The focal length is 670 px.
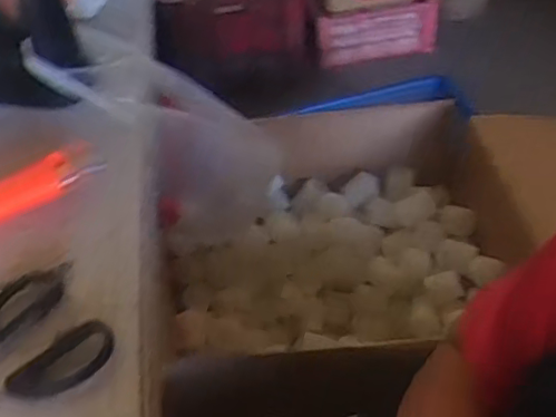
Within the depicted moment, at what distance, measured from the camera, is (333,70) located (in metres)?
1.762

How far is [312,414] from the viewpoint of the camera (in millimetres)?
630

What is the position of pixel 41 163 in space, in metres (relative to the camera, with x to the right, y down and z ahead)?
(-0.165, -0.032, 0.464)

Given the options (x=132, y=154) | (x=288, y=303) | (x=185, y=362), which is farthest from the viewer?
(x=288, y=303)

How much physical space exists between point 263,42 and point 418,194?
2.944 ft

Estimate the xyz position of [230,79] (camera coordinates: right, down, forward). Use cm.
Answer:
(-11.1, -29.9, 154.8)

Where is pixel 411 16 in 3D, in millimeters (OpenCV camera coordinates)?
(337, -485, 1687)

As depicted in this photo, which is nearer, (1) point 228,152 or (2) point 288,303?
(1) point 228,152

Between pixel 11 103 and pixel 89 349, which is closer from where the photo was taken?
pixel 89 349

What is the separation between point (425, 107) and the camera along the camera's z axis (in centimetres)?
87.0

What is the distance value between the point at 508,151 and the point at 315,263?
28.8cm

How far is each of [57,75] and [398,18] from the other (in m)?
1.327

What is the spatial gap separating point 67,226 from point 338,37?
4.489ft

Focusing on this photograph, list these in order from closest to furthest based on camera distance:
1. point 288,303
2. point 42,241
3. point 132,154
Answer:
point 42,241 < point 132,154 < point 288,303

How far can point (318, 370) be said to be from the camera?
2.076ft

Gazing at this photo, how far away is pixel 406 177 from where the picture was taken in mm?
891

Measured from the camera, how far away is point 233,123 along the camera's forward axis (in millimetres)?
633

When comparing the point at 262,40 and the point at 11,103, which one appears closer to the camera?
the point at 11,103

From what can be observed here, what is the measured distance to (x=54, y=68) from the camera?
0.509 metres

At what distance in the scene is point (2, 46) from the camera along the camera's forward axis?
0.515m

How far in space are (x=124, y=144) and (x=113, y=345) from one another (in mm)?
178

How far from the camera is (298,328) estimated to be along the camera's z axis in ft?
2.829

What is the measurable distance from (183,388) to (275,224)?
29.3 centimetres
